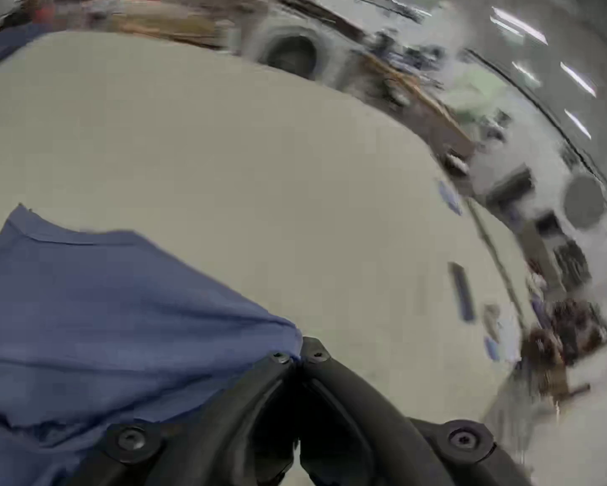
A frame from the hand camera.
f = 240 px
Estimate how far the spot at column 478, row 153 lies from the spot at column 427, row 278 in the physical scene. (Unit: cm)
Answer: Just about 437.0 cm.
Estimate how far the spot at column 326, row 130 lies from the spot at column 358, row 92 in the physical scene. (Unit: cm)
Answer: Just about 411.1 cm.
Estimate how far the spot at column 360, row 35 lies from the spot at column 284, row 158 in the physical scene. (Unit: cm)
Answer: Just about 119.3 cm.
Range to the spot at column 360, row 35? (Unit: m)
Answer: The depth is 0.983 m.
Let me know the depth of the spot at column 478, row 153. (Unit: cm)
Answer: The spot at column 478, row 153 sits about 335.6 cm away.
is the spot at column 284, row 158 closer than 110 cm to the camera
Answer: yes
